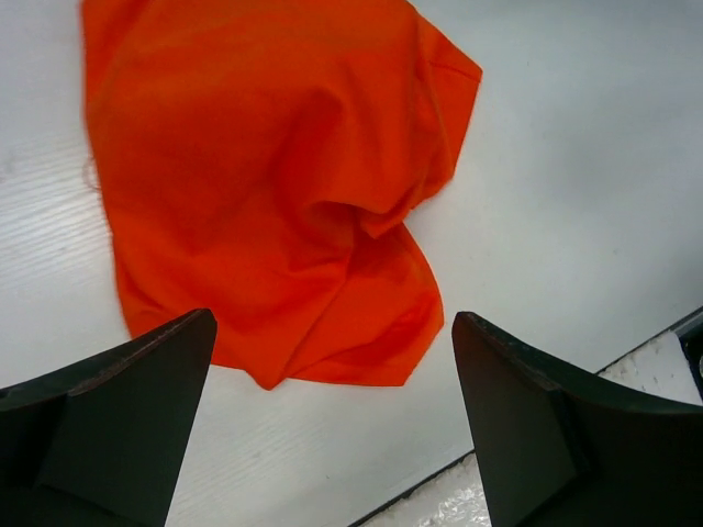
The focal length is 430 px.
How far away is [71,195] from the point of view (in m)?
0.28

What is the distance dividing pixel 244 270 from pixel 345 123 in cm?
11.8

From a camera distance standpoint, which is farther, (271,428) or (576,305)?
(576,305)

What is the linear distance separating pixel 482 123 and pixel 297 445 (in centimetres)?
30.8

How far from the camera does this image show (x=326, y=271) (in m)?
0.30

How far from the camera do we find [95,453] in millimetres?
81

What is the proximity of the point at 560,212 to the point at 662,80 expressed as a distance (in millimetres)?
196

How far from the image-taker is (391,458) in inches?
13.21

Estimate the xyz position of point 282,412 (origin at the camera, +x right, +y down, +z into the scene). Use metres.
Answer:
(-0.047, 0.104, 0.315)

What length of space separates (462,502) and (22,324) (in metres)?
0.35

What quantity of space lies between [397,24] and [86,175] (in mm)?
223

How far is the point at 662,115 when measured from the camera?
1.425 feet

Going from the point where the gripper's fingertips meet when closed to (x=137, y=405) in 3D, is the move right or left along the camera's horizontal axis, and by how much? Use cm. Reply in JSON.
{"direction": "left", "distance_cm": 4.2}

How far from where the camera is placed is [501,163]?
378 mm

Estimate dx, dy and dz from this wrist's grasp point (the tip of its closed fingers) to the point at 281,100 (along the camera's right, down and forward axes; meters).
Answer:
(-0.028, -0.103, 0.068)

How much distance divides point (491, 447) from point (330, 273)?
0.673 ft

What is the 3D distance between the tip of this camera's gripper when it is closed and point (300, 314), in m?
0.15

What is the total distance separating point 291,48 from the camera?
0.22m

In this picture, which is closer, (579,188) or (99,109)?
(99,109)

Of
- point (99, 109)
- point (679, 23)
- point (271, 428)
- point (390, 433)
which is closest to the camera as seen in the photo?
point (99, 109)

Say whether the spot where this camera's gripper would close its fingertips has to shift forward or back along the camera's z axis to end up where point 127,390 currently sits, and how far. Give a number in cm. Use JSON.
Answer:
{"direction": "back", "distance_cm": 5.7}

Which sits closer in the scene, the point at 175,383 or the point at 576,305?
the point at 175,383

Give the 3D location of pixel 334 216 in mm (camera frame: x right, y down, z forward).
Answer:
(-8, -34, 276)

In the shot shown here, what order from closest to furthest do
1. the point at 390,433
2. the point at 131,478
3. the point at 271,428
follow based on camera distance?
the point at 131,478 → the point at 271,428 → the point at 390,433

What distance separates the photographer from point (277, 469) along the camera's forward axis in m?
0.31

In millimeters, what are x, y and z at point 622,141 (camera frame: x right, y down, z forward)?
(271, -127, 418)

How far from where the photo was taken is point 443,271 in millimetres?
357
